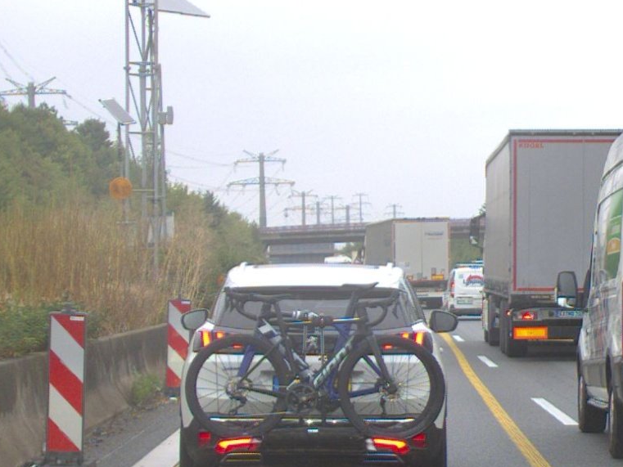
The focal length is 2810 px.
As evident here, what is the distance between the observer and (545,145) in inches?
1870

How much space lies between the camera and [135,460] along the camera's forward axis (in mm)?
21989

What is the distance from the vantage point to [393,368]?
18.1 m

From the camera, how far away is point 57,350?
20.8m

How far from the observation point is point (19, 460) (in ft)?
65.8

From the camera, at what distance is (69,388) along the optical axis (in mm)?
23733

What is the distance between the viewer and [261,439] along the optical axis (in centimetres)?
1758

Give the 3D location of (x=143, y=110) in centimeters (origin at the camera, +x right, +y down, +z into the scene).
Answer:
(-262, -190, 4409)

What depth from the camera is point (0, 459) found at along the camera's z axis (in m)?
18.6

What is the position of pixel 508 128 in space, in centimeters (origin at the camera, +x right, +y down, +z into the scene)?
(336, -178, 4778)

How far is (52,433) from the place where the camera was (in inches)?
858

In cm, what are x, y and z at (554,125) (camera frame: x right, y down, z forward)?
(414, -183, 4778)
